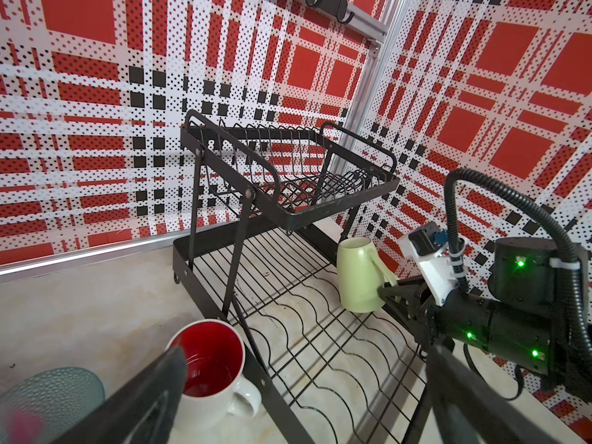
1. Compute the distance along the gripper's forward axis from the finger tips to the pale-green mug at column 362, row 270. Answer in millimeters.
272 millimeters along the approach axis.
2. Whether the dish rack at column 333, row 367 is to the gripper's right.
yes
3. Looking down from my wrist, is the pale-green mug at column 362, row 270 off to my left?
no
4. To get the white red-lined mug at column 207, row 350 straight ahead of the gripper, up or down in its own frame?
The gripper should go down.
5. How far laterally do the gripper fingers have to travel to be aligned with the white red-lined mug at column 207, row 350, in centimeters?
Best guess: 12.3 centimeters left.
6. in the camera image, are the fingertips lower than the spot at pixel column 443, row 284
Yes.
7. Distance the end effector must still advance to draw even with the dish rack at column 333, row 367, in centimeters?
Around 18.4 centimeters to go.
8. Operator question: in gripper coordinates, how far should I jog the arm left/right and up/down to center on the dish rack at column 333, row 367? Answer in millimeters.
You'd move 46 millimeters right and 276 millimeters down.
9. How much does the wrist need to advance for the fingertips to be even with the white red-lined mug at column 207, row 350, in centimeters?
Roughly 15.1 centimeters.
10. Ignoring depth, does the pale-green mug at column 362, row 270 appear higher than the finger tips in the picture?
Yes.
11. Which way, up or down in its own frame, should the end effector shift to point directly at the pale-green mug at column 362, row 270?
Go down.
